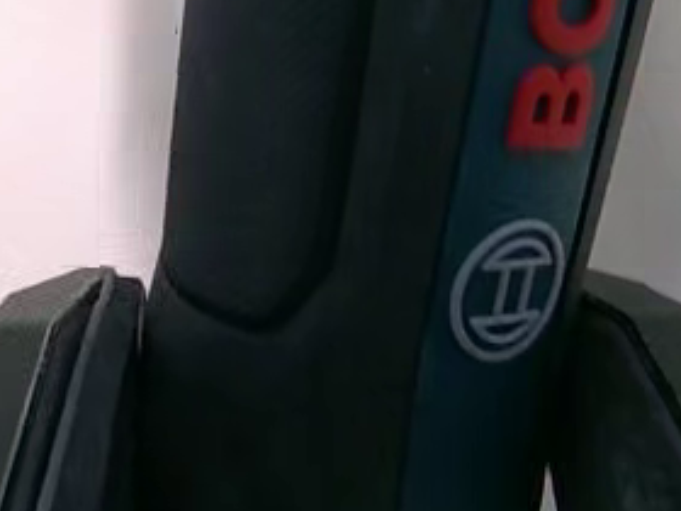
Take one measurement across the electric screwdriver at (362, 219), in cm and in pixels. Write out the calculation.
Actual span: about 3.3 cm
Opposite edges: (169, 196), (587, 246)
Apparent span = sqrt((587 - 169)^2 + (246 - 196)^2) = 421 px
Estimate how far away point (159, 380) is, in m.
0.079
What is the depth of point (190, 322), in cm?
7.6
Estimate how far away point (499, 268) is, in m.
0.069
